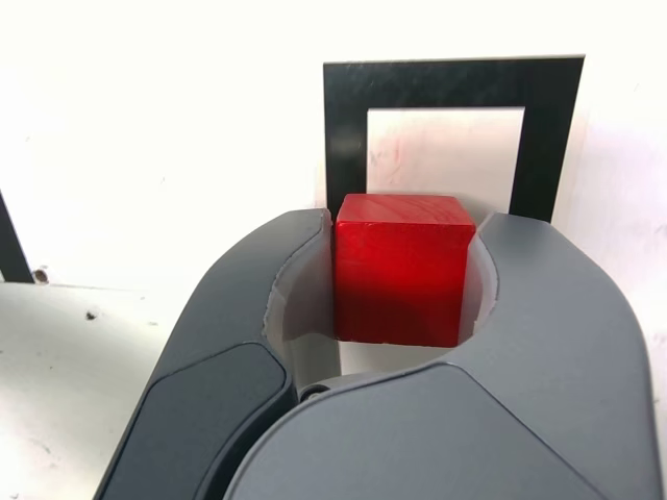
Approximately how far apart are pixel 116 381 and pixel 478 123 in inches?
9.78

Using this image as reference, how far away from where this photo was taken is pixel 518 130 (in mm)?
160

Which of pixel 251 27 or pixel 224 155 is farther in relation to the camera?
pixel 224 155

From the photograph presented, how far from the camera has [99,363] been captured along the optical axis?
0.24 metres

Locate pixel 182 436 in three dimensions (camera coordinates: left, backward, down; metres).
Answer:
(0.022, -0.061, 0.028)

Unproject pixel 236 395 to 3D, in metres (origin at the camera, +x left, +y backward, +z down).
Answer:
(0.015, -0.066, 0.024)

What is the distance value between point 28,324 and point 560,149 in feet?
0.97

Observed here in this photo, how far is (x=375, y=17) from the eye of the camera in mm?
151

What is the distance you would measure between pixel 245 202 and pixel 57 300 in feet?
0.44

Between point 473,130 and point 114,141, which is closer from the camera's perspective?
point 473,130

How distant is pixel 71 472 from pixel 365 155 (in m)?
0.31

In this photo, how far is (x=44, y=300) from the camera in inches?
9.10

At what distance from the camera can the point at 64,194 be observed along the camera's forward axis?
0.661 ft

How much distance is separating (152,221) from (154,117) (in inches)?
1.98

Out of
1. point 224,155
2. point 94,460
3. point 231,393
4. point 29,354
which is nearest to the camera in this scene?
point 231,393

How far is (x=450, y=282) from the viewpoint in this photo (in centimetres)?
11.4

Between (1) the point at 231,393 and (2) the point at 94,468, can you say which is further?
(2) the point at 94,468

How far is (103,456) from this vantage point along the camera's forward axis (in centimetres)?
28.1

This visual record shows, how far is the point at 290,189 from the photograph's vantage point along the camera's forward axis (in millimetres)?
183

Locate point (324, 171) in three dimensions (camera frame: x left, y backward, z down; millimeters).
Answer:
(3, -178, -35)

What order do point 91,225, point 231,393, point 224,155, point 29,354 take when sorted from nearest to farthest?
point 231,393 → point 224,155 → point 91,225 → point 29,354

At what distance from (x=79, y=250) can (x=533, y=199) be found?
0.732 ft

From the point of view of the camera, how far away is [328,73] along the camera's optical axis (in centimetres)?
16.2
